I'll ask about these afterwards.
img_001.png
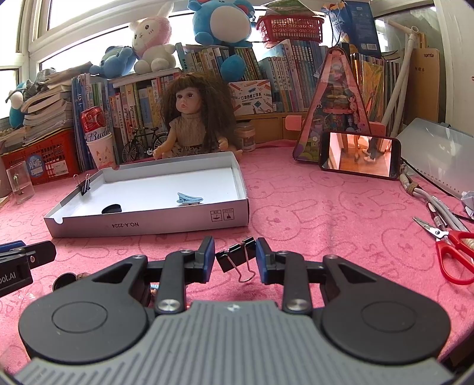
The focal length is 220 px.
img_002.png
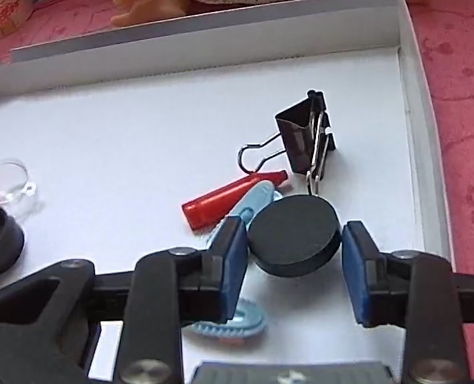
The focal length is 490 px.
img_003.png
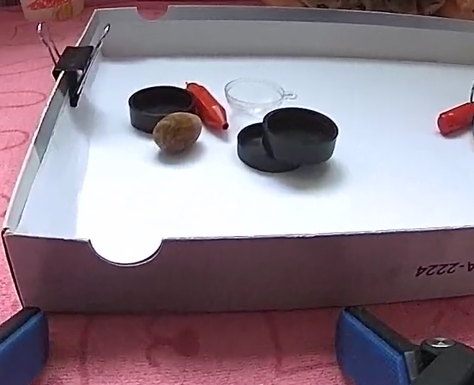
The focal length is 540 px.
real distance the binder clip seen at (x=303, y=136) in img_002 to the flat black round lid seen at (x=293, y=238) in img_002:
4.9 cm
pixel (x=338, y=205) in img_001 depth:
28.5 cm
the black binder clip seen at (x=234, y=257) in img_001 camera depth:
14.7 cm
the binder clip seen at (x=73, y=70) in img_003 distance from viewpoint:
24.2 cm
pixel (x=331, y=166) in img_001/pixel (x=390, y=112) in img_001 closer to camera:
pixel (x=331, y=166) in img_001
